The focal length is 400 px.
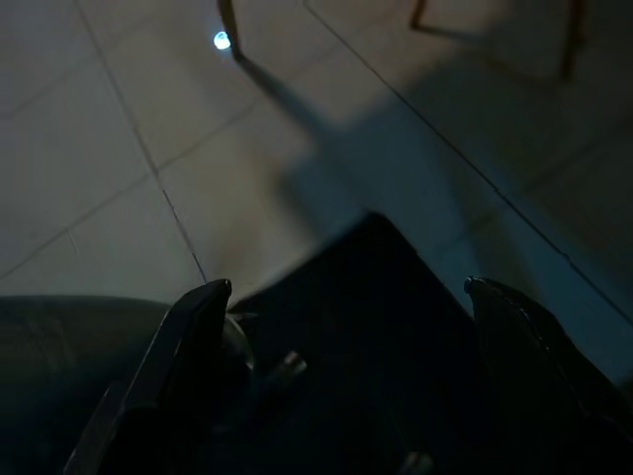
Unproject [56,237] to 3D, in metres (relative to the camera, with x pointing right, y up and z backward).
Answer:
(-0.637, -0.015, -0.968)

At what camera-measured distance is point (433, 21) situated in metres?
1.009

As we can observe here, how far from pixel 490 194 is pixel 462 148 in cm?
11.8

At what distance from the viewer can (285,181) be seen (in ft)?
2.968

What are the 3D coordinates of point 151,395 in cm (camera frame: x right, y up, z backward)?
(-2.9, -2.8, -6.9)

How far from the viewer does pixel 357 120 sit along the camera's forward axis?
3.063 feet

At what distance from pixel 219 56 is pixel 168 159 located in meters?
0.345

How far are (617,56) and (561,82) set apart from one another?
12.6 centimetres

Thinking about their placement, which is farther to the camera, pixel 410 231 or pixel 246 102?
pixel 246 102

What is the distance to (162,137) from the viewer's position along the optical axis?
1020 millimetres

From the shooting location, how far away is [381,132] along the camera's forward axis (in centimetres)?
91.0

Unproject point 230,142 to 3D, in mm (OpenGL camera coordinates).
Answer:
(-210, 215, -965)

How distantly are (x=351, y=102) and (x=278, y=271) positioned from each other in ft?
1.459

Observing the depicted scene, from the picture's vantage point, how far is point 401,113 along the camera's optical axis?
3.021ft

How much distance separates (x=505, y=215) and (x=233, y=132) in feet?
2.112

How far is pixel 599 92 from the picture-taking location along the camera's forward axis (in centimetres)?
85.0

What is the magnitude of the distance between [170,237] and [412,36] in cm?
77.2

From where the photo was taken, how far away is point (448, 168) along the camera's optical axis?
2.781ft

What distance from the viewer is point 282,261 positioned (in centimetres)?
82.2
